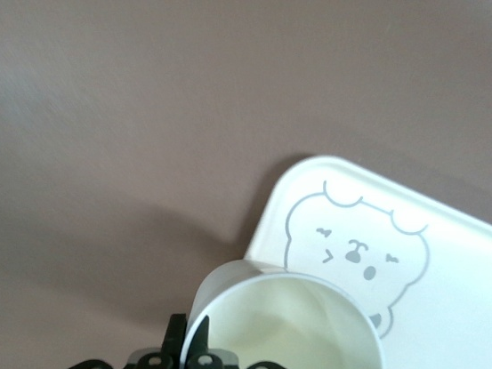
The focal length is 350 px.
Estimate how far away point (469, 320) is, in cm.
23.7
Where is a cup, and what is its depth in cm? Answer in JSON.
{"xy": [294, 320], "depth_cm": 18.8}
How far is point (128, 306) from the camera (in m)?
0.220
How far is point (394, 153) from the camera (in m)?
0.221
